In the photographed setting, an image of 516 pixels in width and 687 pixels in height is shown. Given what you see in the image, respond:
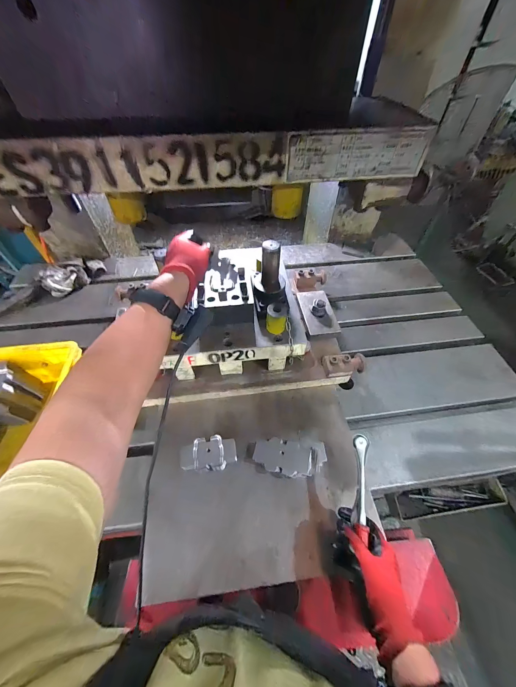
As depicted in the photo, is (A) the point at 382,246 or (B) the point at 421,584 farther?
(A) the point at 382,246

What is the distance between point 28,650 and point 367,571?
380 mm

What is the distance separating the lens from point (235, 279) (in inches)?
22.51

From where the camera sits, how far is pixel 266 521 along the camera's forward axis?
18.82 inches

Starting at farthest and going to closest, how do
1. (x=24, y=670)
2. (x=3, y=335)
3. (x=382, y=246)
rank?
(x=382, y=246)
(x=3, y=335)
(x=24, y=670)

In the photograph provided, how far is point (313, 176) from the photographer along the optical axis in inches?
11.52

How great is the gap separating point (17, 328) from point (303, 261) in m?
1.003

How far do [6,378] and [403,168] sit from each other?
79.4 cm

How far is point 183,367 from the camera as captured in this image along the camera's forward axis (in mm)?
578

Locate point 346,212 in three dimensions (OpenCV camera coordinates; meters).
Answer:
(0.346, -0.512, 1.004)

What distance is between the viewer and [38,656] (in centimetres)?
14.7

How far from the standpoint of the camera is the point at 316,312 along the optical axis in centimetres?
67.9

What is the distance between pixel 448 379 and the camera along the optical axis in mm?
688

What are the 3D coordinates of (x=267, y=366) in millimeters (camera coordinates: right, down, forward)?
(23, 56, 613)

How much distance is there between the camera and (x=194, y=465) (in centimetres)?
50.7

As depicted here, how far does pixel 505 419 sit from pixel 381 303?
17.07 inches

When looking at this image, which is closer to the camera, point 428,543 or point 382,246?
point 428,543

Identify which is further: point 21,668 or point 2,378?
point 2,378

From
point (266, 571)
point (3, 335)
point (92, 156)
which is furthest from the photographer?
point (3, 335)

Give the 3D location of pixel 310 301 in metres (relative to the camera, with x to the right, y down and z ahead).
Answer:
(0.147, -0.118, 0.723)

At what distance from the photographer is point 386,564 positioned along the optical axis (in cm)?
36.6

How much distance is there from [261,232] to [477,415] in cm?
149.7

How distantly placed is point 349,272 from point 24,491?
0.973 m
